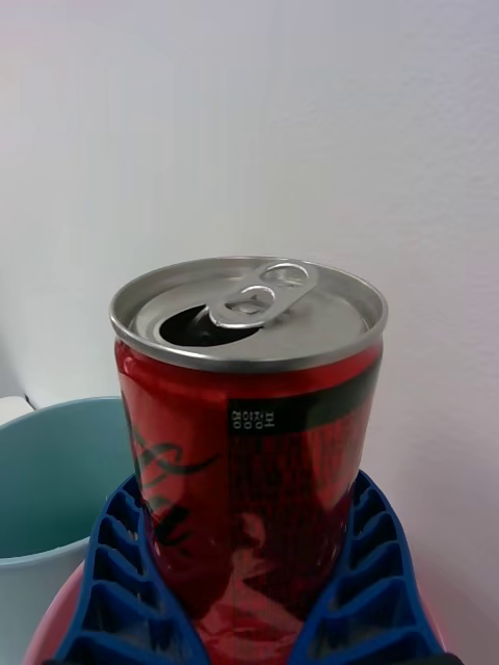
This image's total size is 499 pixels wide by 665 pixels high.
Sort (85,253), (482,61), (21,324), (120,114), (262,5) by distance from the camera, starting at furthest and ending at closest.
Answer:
(21,324)
(85,253)
(120,114)
(262,5)
(482,61)

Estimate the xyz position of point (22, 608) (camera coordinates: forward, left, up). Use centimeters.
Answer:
(21.4, 11.8, -14.4)

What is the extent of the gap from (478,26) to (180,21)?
0.586ft

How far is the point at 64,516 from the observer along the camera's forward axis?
356 millimetres

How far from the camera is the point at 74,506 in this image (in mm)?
360

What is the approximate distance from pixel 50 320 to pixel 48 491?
278 millimetres

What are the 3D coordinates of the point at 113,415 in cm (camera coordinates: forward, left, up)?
(35.0, 11.3, -6.8)

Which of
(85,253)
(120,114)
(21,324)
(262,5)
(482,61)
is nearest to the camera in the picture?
(482,61)

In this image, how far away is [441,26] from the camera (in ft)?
0.556

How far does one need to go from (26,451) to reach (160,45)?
316mm

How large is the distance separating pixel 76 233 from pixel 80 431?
20.5cm

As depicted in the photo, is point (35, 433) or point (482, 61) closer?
point (482, 61)

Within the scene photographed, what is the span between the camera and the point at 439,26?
170 millimetres

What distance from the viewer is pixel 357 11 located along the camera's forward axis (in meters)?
0.188

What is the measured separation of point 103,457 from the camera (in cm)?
35.8

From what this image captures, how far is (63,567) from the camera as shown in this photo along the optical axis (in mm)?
207

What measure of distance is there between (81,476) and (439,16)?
39.1cm

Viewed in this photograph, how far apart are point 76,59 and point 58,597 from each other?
14.85 inches

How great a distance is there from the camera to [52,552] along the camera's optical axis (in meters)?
0.206

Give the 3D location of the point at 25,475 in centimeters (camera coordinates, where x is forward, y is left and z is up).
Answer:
(32.7, 17.7, -11.3)

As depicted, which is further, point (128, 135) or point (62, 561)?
point (128, 135)

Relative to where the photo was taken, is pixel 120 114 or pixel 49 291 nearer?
pixel 120 114

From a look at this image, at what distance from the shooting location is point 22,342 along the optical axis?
0.673 metres
